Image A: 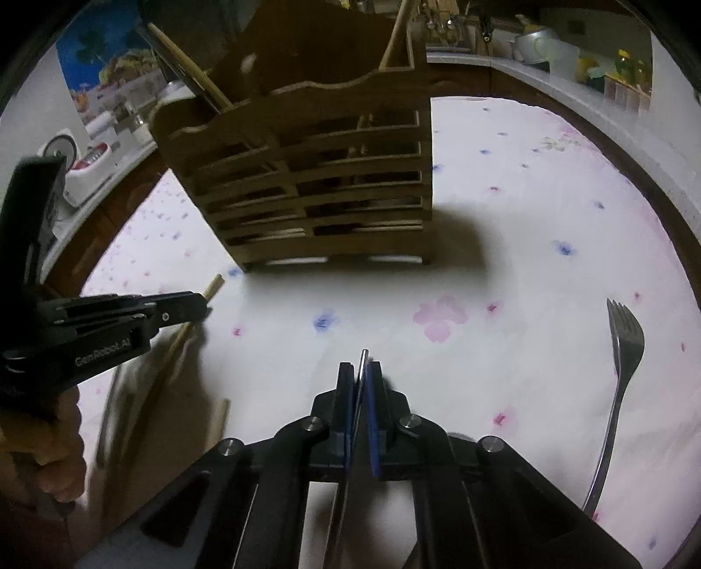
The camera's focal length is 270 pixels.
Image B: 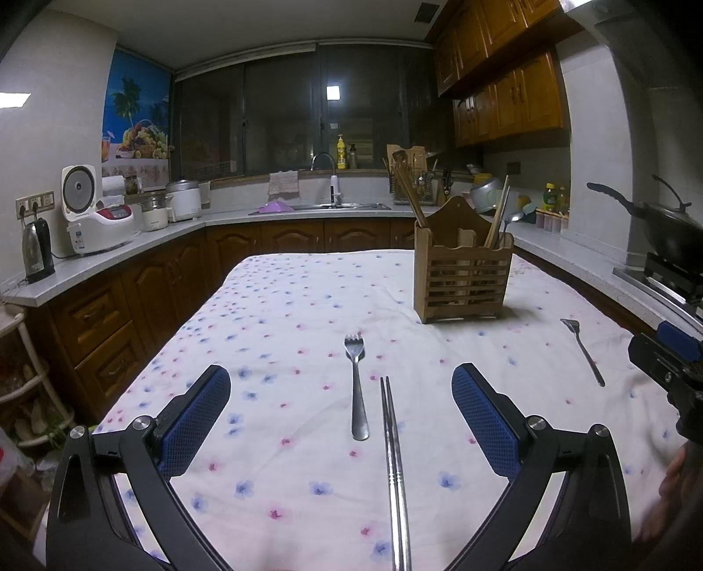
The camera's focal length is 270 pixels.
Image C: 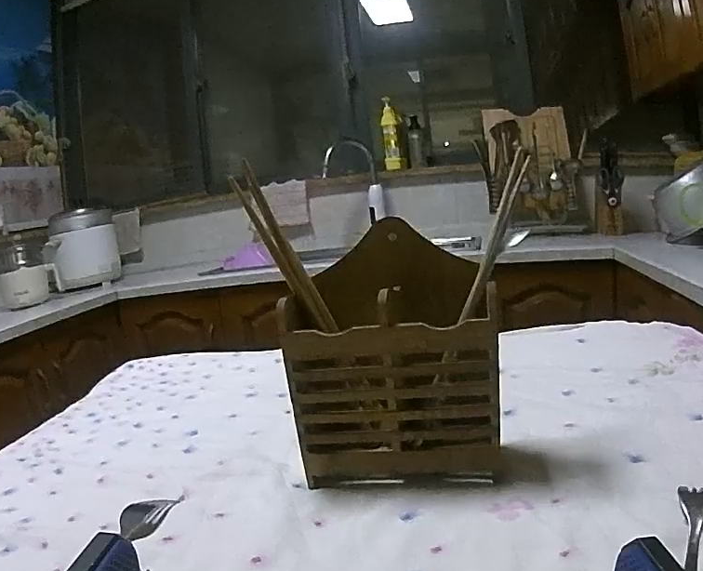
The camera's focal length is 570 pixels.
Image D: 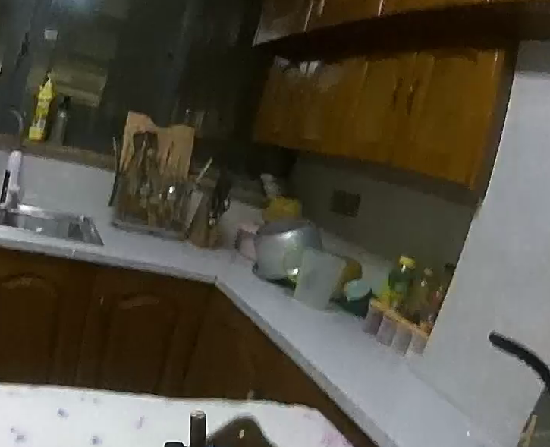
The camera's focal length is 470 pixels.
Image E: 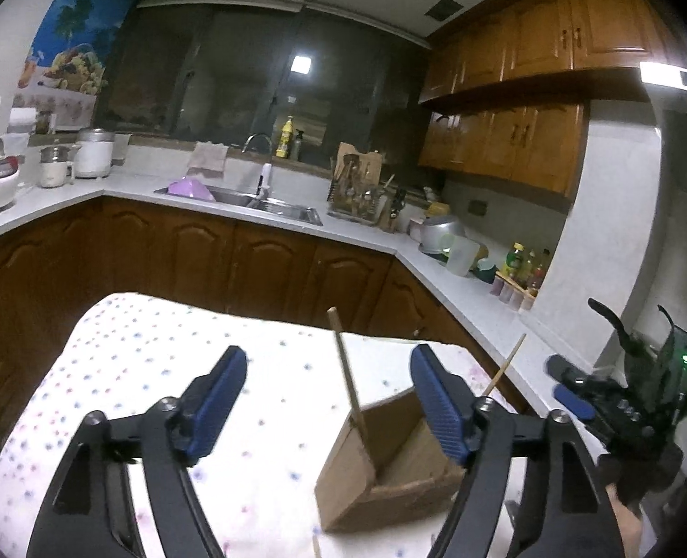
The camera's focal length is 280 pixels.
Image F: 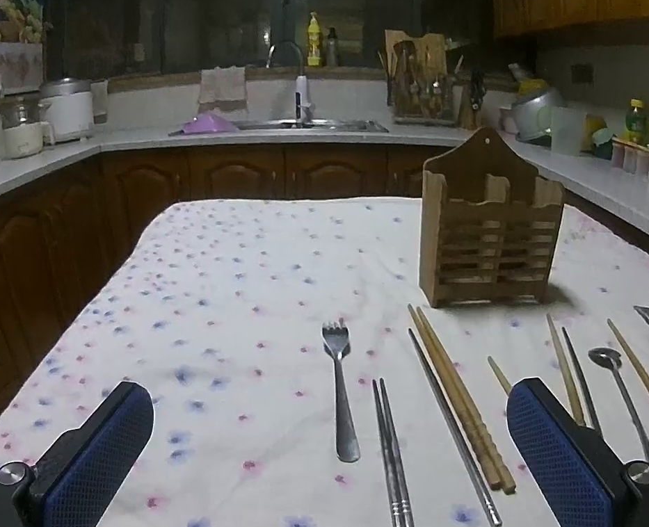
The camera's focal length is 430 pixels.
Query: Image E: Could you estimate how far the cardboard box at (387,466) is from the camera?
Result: about 24.8 centimetres
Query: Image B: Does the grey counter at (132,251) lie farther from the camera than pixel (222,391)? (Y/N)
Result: Y
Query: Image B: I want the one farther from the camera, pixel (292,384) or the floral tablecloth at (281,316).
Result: the floral tablecloth at (281,316)
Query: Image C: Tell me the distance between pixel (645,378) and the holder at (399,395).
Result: about 30.4 centimetres
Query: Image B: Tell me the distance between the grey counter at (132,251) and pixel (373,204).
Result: about 146.2 centimetres
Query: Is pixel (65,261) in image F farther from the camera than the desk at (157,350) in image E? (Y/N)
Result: Y
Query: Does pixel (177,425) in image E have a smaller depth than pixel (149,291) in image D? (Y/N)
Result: Y
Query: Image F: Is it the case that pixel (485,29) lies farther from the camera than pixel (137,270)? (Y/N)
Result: Y
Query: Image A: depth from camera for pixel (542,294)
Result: about 13.4 centimetres
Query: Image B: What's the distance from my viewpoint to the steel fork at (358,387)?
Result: about 26.6 centimetres
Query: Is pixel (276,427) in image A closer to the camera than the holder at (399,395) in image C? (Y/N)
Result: Y
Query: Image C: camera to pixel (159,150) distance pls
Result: about 235.1 centimetres
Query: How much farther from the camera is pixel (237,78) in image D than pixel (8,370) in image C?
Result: 87.6 centimetres
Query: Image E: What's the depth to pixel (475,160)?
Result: about 118.3 centimetres
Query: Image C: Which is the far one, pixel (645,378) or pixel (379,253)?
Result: pixel (645,378)
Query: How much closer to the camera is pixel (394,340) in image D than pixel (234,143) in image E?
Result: 36.3 centimetres
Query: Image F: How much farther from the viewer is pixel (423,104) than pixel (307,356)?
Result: about 137.4 centimetres
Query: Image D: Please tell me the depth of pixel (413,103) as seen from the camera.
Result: about 124.9 centimetres
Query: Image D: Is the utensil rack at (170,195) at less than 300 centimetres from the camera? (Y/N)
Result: Y
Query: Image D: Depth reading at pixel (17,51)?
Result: about 163.8 centimetres
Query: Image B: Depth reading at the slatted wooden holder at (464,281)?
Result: about 36.6 centimetres
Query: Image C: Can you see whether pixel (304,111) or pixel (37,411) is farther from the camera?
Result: pixel (304,111)
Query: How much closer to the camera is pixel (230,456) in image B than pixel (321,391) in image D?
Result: 68.6 centimetres
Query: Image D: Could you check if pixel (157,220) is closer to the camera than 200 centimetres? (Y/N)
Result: Y
